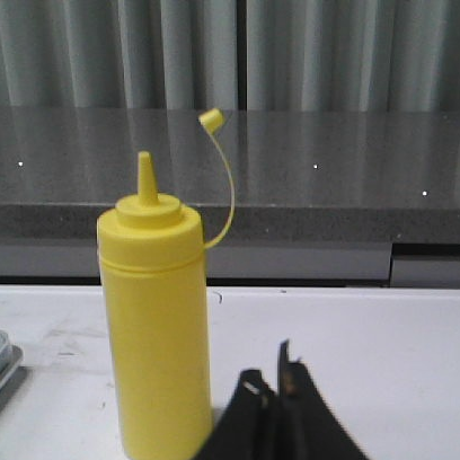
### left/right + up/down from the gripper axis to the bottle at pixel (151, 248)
Left 0.067 meters / down 0.033 meters

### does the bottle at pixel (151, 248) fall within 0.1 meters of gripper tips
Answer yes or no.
No

